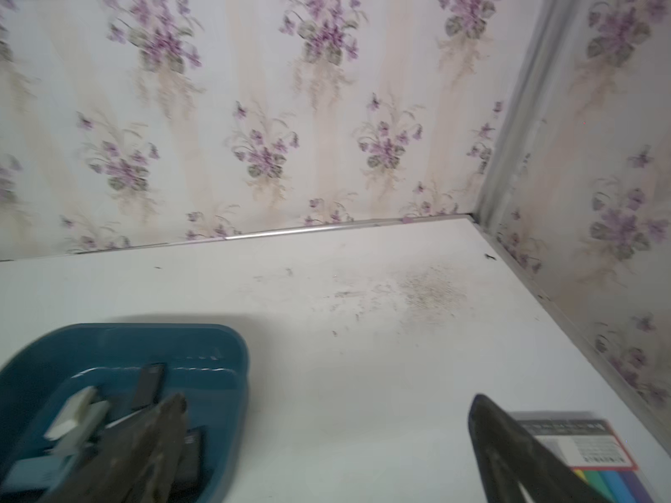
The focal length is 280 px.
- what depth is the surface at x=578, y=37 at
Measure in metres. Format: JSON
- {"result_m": 0.413}
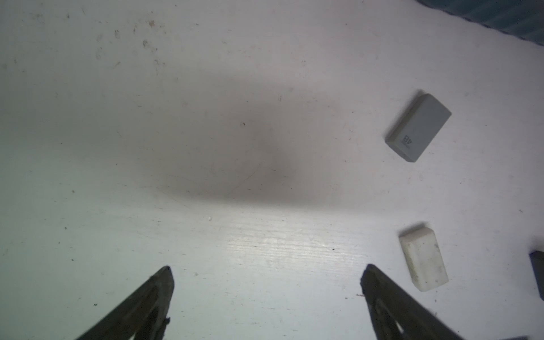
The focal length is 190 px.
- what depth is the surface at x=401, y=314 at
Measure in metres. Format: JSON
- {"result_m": 0.069}
